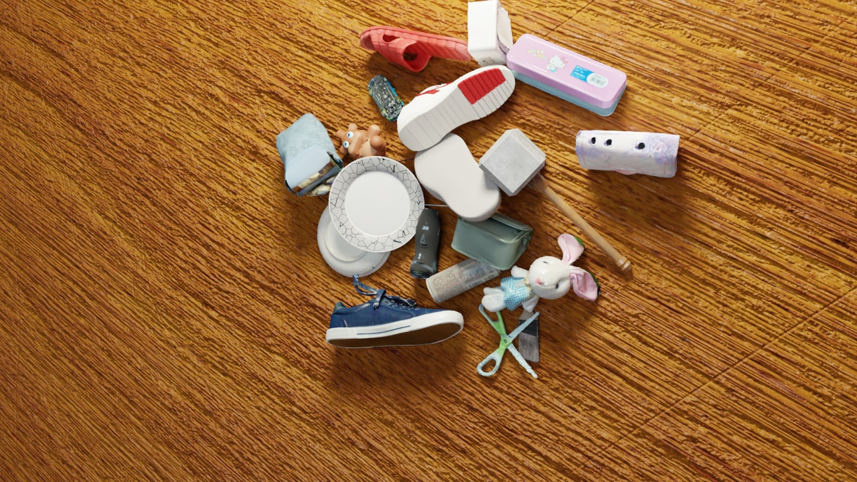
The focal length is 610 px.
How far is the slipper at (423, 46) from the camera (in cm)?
118.5
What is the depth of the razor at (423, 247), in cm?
118.6
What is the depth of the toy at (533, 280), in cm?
107.7
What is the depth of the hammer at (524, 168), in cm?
106.4
